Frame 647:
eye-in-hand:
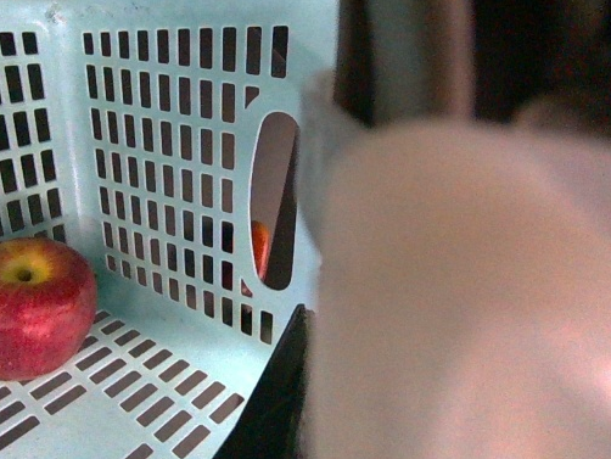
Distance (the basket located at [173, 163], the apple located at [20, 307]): 4.5 inches
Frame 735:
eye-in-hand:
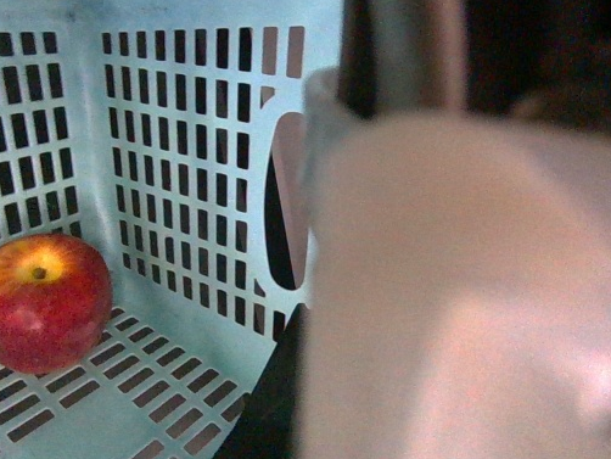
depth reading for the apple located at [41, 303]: 10.3 inches
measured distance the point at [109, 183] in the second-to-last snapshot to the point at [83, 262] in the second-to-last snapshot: 2.1 inches
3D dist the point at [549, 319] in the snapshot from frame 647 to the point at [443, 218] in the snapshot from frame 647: 1.6 inches
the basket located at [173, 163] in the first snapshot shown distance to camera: 11.0 inches
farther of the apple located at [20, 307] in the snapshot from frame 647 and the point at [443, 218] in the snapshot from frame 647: The apple located at [20, 307] in the snapshot from frame 647
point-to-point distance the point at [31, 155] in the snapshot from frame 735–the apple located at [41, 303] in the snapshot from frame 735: 3.6 inches
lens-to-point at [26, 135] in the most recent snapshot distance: 10.9 inches
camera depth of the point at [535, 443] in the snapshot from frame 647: 3.8 inches
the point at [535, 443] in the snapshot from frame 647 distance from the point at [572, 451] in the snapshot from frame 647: 0.7 inches
